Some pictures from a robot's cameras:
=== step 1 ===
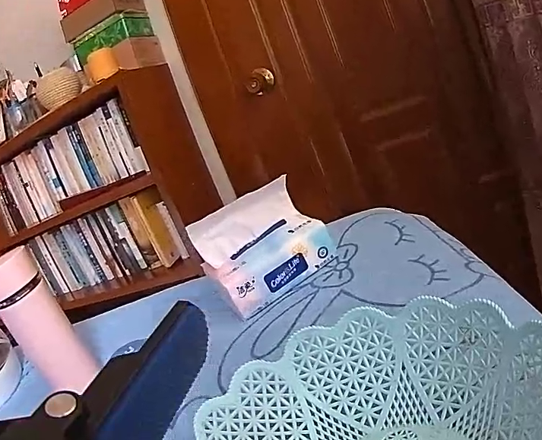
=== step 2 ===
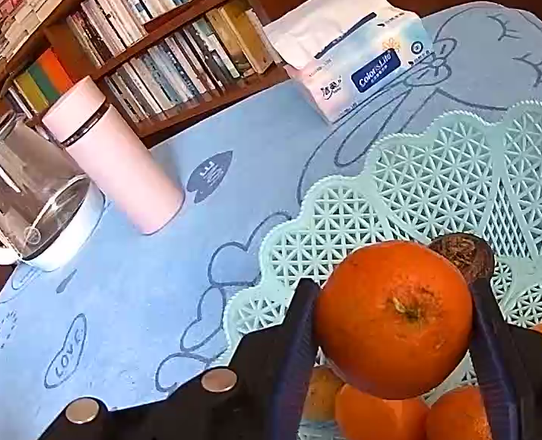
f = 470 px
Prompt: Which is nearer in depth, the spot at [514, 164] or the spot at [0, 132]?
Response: The spot at [514, 164].

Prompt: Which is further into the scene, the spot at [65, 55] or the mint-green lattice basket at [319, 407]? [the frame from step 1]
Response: The spot at [65, 55].

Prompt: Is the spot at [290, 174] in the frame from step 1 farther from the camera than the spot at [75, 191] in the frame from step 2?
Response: Yes.

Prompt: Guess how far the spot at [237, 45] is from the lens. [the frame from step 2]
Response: 121.9 centimeters.

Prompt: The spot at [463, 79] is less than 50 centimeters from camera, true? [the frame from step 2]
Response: Yes.

